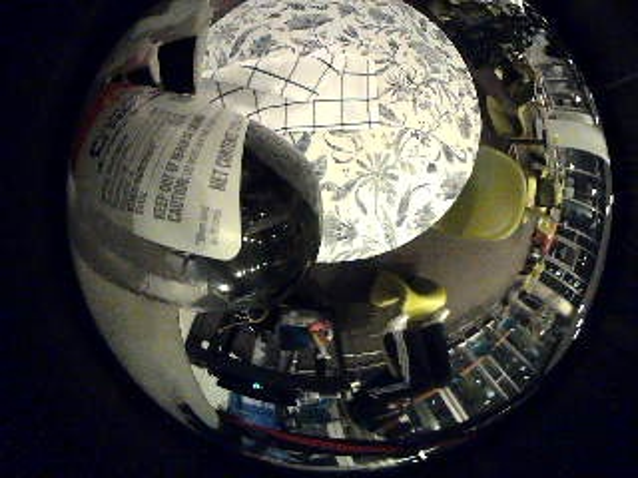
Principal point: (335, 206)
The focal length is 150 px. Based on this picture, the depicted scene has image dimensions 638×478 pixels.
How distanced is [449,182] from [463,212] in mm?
436

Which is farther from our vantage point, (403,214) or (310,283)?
(310,283)

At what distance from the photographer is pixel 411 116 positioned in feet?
1.055

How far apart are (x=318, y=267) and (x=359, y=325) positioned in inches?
43.35

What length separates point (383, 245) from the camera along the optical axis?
36.6 centimetres

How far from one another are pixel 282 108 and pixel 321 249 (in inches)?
12.64

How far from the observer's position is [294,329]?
0.934m

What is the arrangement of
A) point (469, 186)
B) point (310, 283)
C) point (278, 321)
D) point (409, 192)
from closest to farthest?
point (409, 192) → point (469, 186) → point (278, 321) → point (310, 283)

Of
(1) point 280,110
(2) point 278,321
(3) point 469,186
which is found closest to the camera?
(1) point 280,110

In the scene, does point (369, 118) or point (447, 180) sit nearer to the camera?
point (369, 118)

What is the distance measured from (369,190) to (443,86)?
401 mm

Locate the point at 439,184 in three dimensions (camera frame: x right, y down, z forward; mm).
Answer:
(273, -43, 363)

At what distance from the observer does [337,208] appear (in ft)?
1.087

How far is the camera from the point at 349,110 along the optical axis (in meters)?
0.298

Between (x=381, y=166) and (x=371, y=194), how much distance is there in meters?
0.067

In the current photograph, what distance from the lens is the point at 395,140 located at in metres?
0.326

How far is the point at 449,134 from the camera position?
13.56 inches

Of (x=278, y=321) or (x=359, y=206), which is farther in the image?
(x=278, y=321)

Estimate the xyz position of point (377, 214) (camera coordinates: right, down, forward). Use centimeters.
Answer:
(9.1, 3.3, 34.8)

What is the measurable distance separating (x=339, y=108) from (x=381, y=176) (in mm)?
176

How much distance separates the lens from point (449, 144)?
13.74 inches

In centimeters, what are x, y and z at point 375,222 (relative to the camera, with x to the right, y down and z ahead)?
(8.7, 5.3, 35.1)

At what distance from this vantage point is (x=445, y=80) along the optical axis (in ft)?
1.039
